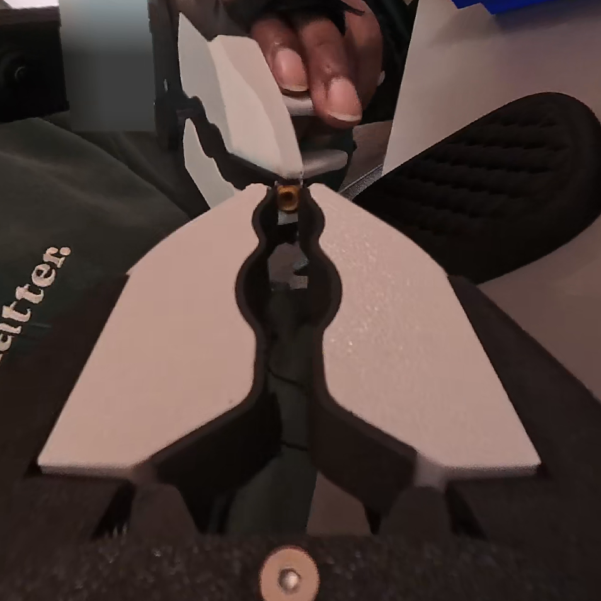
- Tell me the distance between the camera and the surface at [273, 478]. In inches, please. Return JSON.
- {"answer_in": 10.1}
- Along the viewing direction, how far away is the surface at [177, 445]? In inches, please. Return JSON.
- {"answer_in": 2.7}
- At what distance from the camera does the surface at [547, 72] appear? In inches, please. Return JSON.
- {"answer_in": 12.7}
- distance camera the surface at [247, 295]
In inches, please. Return JSON.
- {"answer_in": 3.7}
- How far does the camera sit from the surface at [182, 320]? In inches, please. Return JSON.
- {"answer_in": 3.4}
- What is the Euclidean distance between the surface at [247, 295] and the surface at [182, 320]? In inches, please. Return JSON.
- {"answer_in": 0.5}
- Find the depth of the surface at [415, 378]. In inches, please. Return JSON.
- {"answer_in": 3.1}
- What's the straight distance from the surface at [494, 365] over to the surface at [547, 72]? In inches, please. Return JSON.
- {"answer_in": 12.8}
